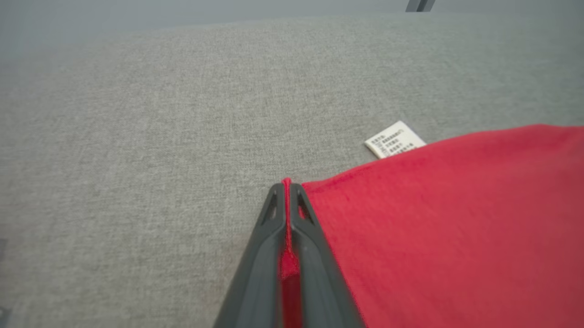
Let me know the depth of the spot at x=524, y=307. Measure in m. Roughly 0.075 meters.
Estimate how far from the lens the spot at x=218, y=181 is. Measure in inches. It's roughly 4.1 inches from the lens.
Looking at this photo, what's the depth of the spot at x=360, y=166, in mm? It's roughly 108 millimeters from the lens.
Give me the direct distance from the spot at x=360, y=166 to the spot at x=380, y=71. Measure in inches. It's about 3.3 inches.
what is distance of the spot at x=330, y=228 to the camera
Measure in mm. It's roughly 92 millimeters from the lens.
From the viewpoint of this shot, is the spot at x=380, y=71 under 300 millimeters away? Yes.
